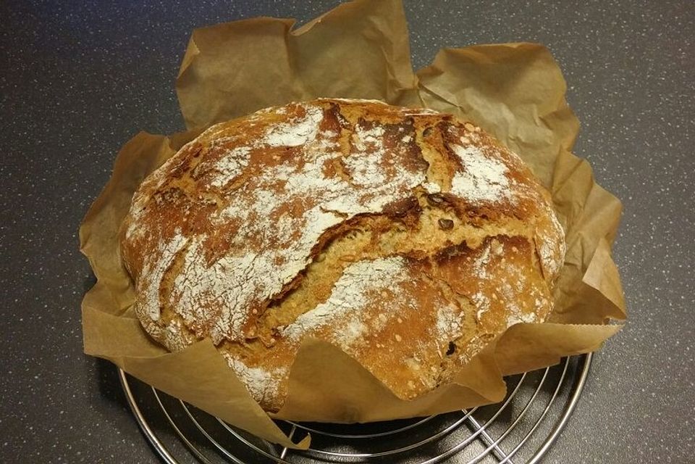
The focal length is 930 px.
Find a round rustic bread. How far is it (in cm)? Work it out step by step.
Position in the image: (342, 243)
Edge pixels: (121, 243), (563, 240)
Apparent size = √((563 − 121)² + (243 − 240)²) = 442 px
True size ≈ 26.0 cm
Distance = focal length × true size ÷ apparent size = 930 × 26.0 ÷ 442 = 54.7 cm
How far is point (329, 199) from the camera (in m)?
0.547
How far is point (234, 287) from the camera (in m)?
0.535
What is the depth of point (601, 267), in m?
0.544
